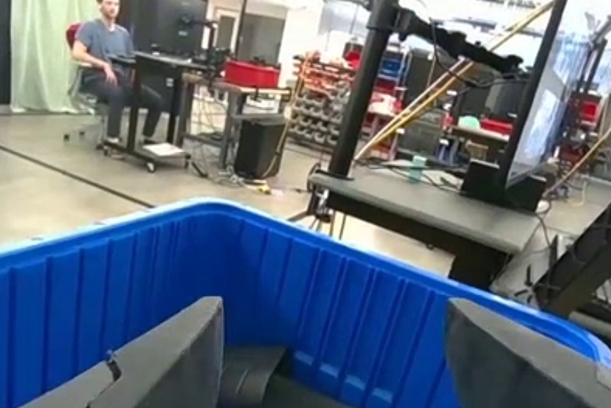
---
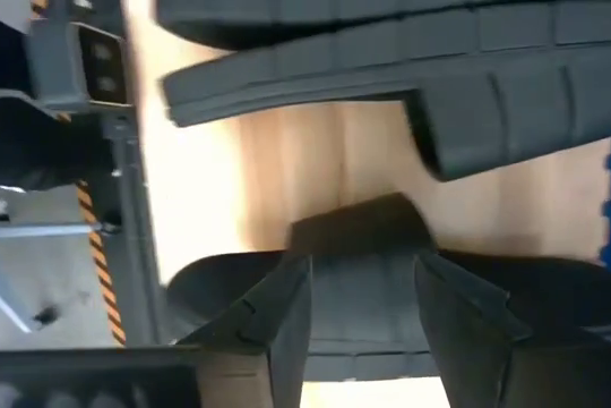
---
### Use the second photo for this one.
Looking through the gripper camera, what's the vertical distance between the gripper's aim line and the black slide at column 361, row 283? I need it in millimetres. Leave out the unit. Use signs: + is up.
-36

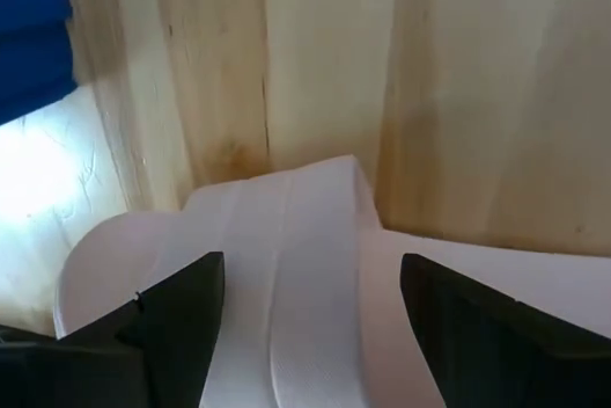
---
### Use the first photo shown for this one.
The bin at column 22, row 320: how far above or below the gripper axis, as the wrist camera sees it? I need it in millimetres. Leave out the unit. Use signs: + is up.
-134

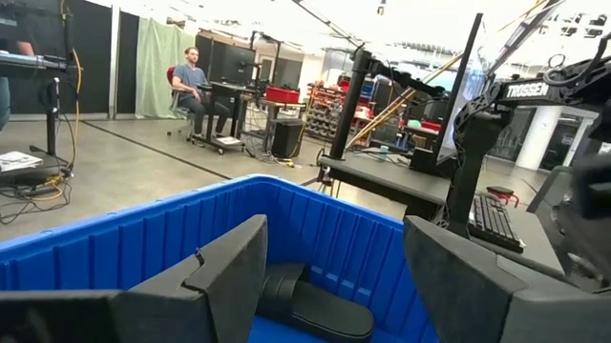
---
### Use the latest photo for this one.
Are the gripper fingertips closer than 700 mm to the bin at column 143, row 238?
Yep

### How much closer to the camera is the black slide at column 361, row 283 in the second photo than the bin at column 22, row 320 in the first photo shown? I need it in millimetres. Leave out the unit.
206

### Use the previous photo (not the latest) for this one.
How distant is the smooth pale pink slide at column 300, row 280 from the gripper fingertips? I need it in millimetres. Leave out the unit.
5

